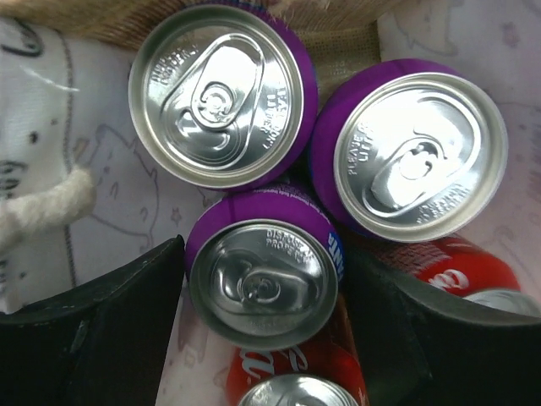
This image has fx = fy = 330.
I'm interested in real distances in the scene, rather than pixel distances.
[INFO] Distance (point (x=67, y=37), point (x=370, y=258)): 4.4 in
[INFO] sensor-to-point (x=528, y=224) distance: 5.1 in
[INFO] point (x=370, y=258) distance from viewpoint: 4.6 in
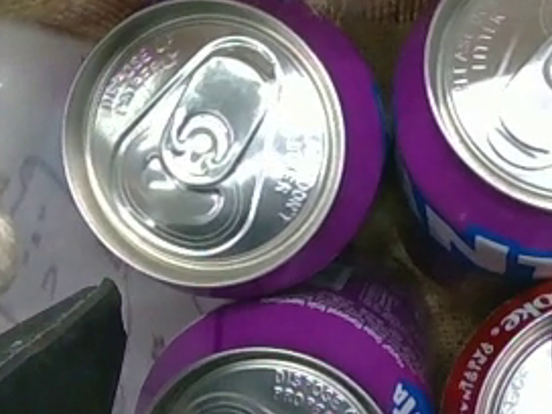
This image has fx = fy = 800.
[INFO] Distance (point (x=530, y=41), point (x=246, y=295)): 2.9 in
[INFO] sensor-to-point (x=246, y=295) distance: 6.3 in
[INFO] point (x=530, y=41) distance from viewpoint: 5.0 in
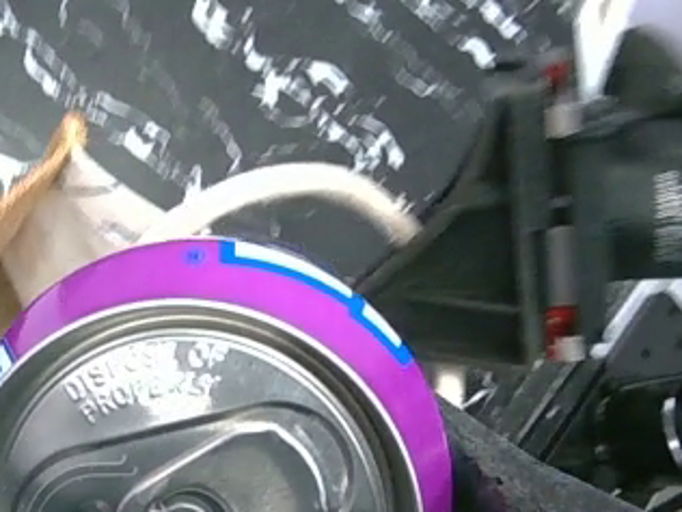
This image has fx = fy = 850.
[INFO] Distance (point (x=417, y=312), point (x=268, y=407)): 8.4 in
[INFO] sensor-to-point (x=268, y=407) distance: 4.0 in
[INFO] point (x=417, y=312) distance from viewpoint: 12.3 in
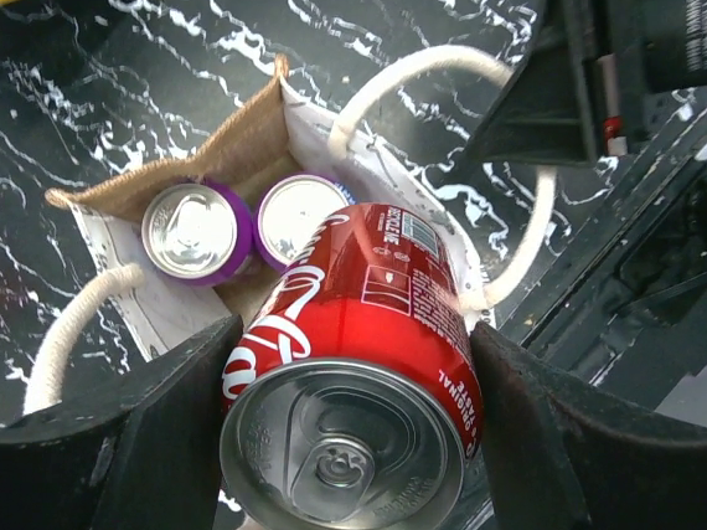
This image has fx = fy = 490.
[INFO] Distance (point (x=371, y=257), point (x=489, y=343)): 1.5 in
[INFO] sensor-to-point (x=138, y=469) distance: 2.9 in
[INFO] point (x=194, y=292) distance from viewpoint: 13.1 in
